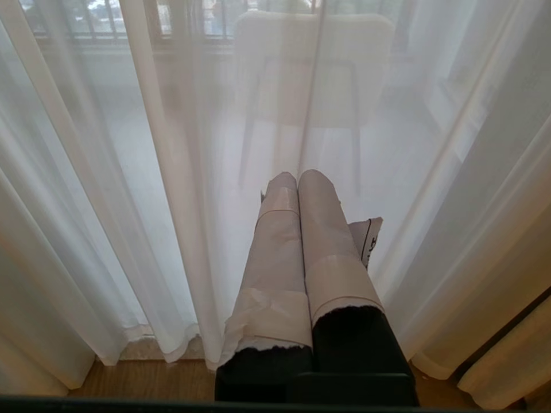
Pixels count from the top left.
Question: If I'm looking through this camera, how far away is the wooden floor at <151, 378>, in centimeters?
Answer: 99.5cm from the camera.

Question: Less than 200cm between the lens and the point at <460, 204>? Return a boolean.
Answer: true

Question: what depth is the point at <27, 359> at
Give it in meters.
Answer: It's 0.769m away.

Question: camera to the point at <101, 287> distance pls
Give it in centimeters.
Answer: It's about 84.0cm away.

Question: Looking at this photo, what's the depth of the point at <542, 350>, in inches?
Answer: 28.7in from the camera.

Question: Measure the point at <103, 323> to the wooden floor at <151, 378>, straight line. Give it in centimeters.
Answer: Straight line: 22.7cm.

